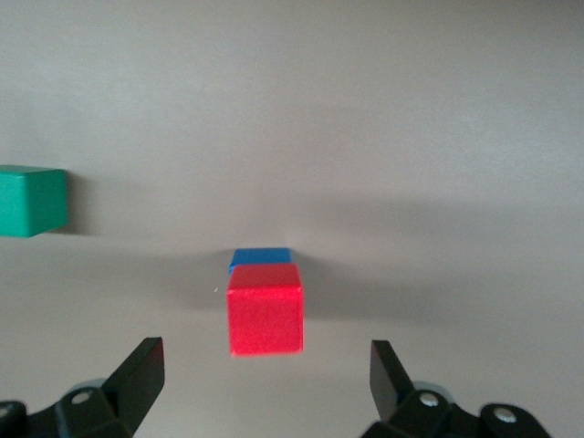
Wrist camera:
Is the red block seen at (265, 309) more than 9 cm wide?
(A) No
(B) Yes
A
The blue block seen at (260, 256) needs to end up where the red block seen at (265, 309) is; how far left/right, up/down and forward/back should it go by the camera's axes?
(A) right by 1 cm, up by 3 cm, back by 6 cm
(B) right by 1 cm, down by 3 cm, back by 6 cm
B
